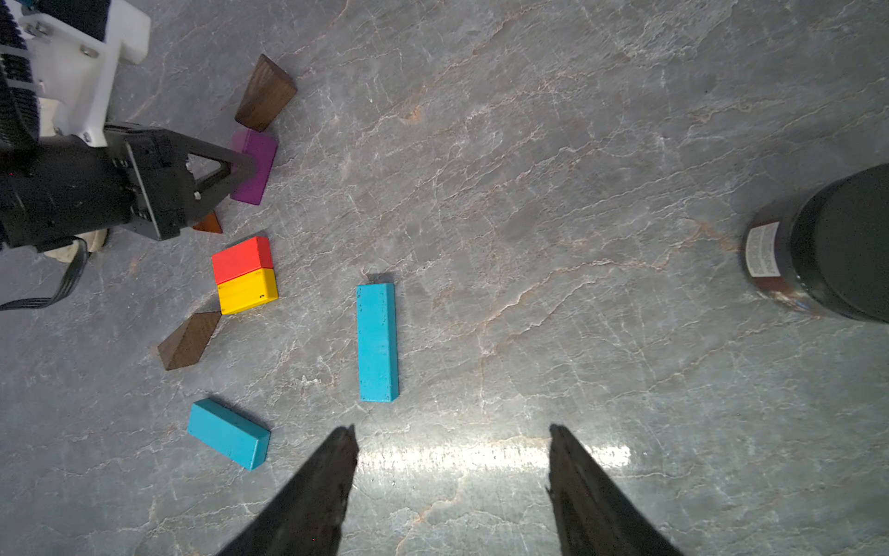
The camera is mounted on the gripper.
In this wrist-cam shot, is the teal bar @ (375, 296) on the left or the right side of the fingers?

left

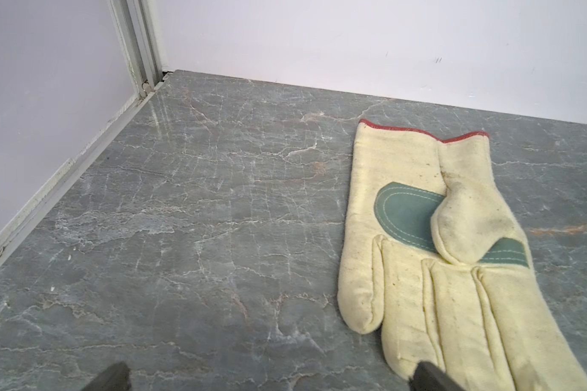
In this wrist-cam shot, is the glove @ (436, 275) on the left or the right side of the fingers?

right

